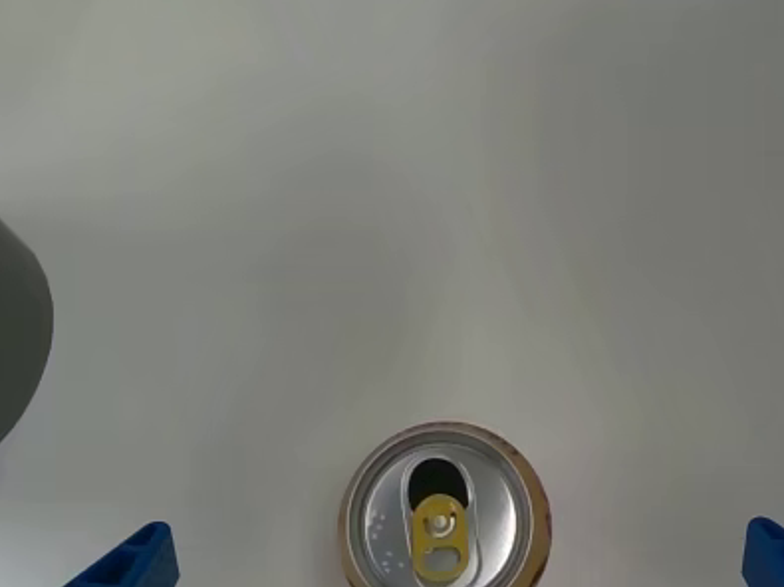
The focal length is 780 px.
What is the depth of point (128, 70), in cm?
44.6
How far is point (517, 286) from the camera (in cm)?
38.7
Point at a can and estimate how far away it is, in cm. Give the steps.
Pixel: (429, 530)
Opposite edges: (340, 532), (550, 532)
Size in the image = 550 - 340 = 210 px
Physical size: about 6.2 cm
Distance from the camera = focal length * physical size / size in the image = 780 * 6.2 / 210 = 23.0 cm
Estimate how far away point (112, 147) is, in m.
0.43
